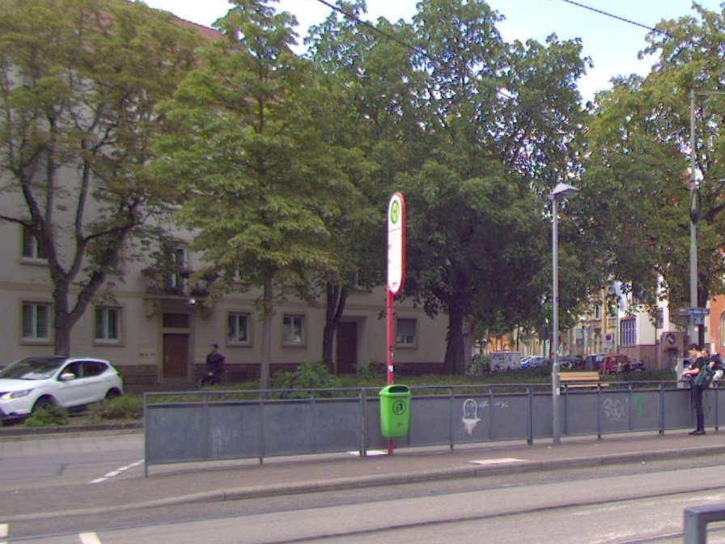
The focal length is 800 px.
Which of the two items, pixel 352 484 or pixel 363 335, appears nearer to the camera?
pixel 352 484

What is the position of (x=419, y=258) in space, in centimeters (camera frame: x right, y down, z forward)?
(181, -40, 2509)

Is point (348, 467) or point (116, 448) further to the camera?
point (116, 448)

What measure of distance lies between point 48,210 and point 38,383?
16237 mm

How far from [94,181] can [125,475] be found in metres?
26.1

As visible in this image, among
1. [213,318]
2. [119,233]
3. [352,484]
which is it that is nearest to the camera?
[352,484]

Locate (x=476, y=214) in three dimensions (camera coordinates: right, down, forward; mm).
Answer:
(3489, -1690, 24354)

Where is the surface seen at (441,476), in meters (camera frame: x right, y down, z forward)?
(0.92, 2.30, 9.25)

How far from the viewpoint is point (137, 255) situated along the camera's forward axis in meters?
38.2

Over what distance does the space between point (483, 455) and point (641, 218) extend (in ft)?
78.6

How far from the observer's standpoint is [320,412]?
11319 mm

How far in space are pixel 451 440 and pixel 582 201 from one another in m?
15.6

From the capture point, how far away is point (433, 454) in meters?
10.5

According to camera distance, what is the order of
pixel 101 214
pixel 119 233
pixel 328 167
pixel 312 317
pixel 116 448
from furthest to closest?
1. pixel 312 317
2. pixel 119 233
3. pixel 101 214
4. pixel 328 167
5. pixel 116 448

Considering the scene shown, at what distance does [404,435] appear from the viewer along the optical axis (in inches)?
462

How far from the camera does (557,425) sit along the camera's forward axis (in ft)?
42.0

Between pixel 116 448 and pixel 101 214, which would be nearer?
pixel 116 448

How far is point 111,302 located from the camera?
37.3 m

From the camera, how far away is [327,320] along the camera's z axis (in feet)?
130

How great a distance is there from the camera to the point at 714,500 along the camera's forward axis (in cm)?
728

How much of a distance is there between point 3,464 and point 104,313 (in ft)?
83.6

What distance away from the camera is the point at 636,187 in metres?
27.3

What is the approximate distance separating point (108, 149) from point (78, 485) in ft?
89.0
